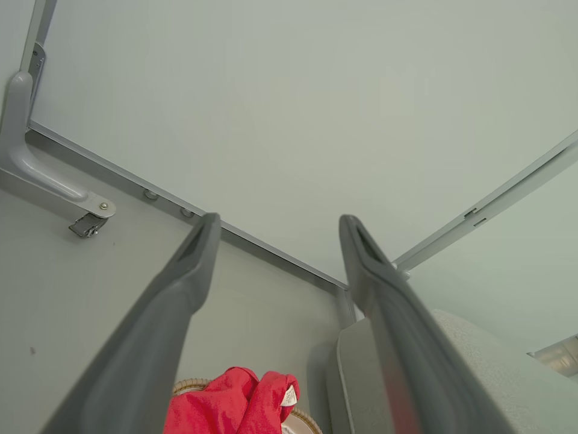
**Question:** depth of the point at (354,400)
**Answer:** The depth of the point at (354,400) is 57.6 cm.

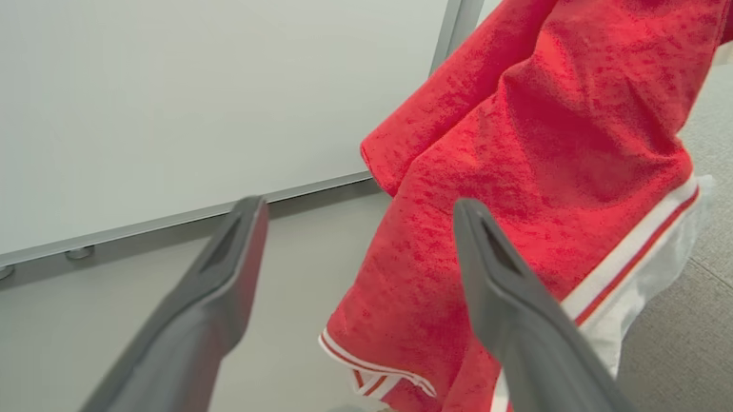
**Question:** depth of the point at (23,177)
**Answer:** The depth of the point at (23,177) is 51.0 cm.

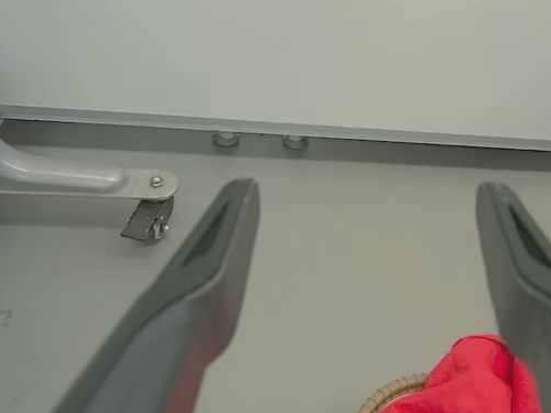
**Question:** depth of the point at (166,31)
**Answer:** The depth of the point at (166,31) is 63.0 cm.

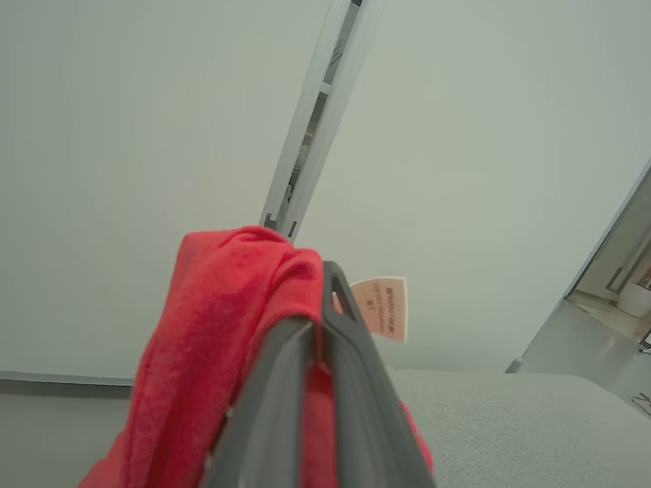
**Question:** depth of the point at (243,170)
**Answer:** The depth of the point at (243,170) is 59.0 cm.

